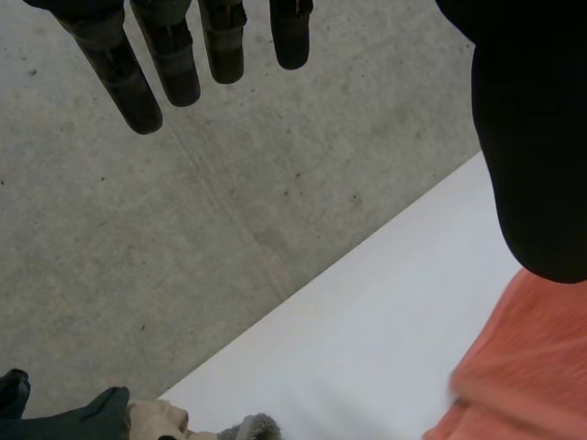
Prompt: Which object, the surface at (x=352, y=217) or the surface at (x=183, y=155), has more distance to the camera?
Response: the surface at (x=352, y=217)

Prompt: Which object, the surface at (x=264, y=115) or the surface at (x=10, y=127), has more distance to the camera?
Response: the surface at (x=264, y=115)

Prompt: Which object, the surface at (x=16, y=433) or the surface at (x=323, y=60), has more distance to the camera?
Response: the surface at (x=323, y=60)

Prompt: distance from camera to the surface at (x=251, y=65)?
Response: 0.695 m

